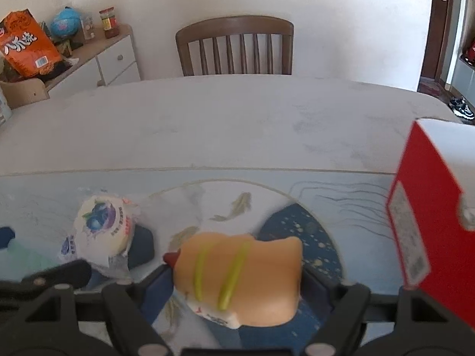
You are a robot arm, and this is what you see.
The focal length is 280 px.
the tan toy hot dog bun span across = 0.056 m
the tan toy hot dog bun camera range = 0.115 m
